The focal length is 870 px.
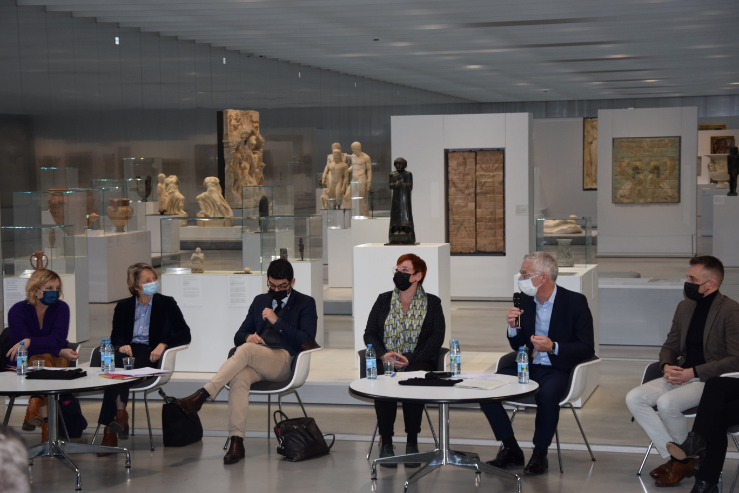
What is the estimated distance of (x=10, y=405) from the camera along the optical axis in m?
5.54

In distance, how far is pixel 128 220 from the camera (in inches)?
507

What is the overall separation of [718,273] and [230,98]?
47.5 ft

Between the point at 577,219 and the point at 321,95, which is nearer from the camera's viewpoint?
the point at 577,219

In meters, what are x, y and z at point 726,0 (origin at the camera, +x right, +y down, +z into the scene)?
(4.72, -3.25, 11.52)

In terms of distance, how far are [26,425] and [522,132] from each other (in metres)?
7.44

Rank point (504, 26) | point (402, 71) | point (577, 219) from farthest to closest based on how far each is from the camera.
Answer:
point (402, 71) → point (504, 26) → point (577, 219)

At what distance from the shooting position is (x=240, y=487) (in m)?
4.84

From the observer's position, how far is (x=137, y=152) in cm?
1533

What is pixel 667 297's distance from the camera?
8523 mm

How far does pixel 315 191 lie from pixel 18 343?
16343 mm

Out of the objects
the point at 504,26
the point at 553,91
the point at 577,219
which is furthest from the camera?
the point at 553,91

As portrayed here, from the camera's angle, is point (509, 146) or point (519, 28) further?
point (519, 28)

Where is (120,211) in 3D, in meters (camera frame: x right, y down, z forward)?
(-3.66, -0.51, 12.82)

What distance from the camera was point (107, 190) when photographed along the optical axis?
12.6 metres

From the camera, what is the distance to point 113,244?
12.2 m

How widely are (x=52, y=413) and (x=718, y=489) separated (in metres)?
3.70

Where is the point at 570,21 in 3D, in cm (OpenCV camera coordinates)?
(304, -339, 1317)

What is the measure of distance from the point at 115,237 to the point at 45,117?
212 centimetres

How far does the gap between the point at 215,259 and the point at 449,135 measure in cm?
497

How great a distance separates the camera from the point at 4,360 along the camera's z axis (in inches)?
224

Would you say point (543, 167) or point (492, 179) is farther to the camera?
point (543, 167)

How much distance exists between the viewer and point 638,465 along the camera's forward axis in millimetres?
5074
